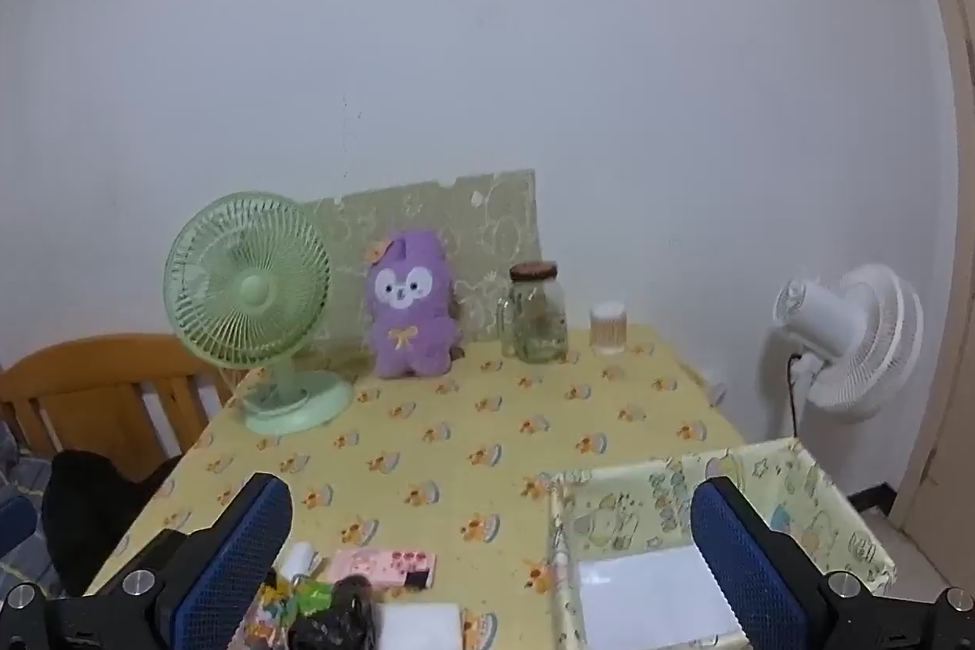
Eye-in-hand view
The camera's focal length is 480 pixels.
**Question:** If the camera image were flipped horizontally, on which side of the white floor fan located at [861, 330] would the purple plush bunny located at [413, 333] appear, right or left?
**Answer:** right

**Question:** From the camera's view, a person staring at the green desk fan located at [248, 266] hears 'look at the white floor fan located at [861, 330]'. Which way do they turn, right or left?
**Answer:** right

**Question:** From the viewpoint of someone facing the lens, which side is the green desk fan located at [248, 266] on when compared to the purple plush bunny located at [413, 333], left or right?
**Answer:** right

